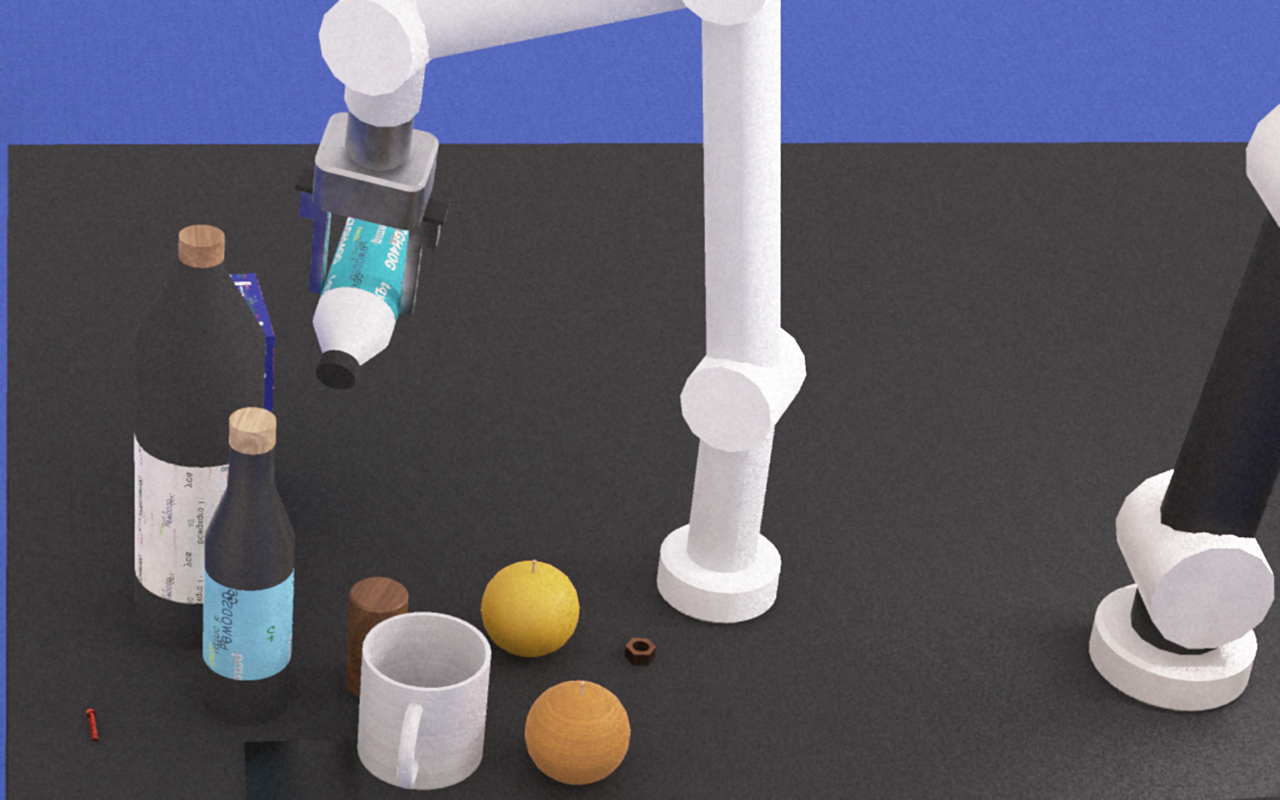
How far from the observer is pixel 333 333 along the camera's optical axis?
205.4 cm

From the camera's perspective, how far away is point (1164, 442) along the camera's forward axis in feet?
7.673

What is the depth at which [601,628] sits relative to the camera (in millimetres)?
2046

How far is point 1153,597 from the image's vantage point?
1.976 metres

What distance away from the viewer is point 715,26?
1.848 metres

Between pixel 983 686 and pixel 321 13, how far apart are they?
125.83 inches

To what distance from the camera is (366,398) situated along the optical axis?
2.280 metres

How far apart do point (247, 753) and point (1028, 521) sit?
679 mm

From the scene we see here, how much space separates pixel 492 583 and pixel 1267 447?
55.2 cm

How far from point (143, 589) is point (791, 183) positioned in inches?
36.31

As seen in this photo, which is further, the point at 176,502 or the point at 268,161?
the point at 268,161

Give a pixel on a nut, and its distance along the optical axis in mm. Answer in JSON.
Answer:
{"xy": [640, 651], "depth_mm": 2026}

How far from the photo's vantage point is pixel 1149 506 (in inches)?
79.59

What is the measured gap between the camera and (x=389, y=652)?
75.00 inches

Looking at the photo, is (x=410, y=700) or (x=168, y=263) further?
(x=168, y=263)

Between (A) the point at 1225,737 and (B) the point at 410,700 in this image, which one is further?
(A) the point at 1225,737

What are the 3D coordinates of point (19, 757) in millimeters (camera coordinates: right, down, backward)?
(-415, 239, -1865)

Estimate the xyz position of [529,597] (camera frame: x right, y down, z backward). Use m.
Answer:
(-0.078, 0.139, -1.971)

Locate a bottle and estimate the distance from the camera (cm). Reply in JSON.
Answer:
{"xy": [248, 583], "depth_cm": 185.0}
